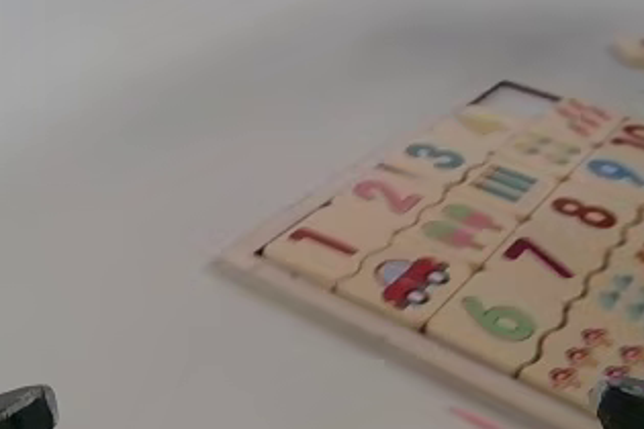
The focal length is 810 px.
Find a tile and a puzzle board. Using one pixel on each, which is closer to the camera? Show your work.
Tile: at (495, 321), depth ≈ 21.9 cm
Puzzle board: at (546, 246), depth ≈ 25.0 cm
Depths: 21.9 < 25.0
Closer: tile
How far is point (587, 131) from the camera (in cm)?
31.9
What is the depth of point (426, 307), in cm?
22.2
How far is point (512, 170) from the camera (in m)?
0.289
